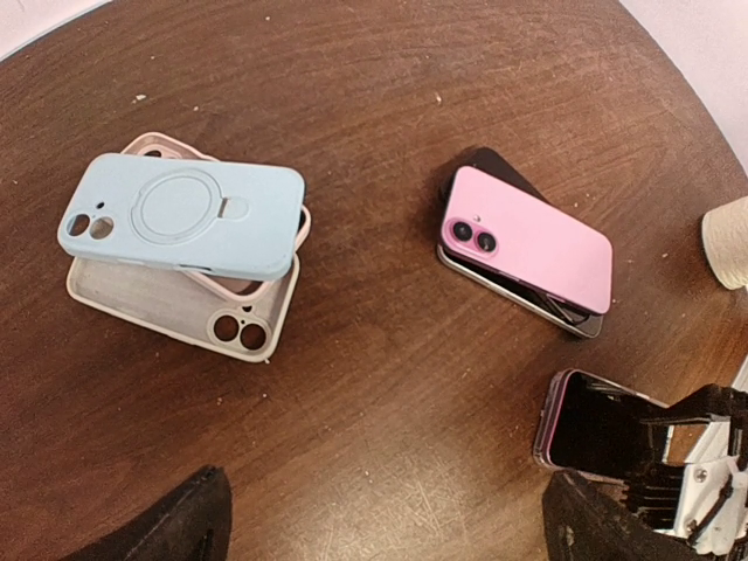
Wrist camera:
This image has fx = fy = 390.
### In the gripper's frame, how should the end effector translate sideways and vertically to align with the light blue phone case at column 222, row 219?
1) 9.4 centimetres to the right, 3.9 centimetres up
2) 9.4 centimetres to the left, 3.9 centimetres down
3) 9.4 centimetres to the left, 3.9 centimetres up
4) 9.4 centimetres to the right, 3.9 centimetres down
3

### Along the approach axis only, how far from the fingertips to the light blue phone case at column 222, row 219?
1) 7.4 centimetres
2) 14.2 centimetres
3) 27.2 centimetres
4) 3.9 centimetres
2

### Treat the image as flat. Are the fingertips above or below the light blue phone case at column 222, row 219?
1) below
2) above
1

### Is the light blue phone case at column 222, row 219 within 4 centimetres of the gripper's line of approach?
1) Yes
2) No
2

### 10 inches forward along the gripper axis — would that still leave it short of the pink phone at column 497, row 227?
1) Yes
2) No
2

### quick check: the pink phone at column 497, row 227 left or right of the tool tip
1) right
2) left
1

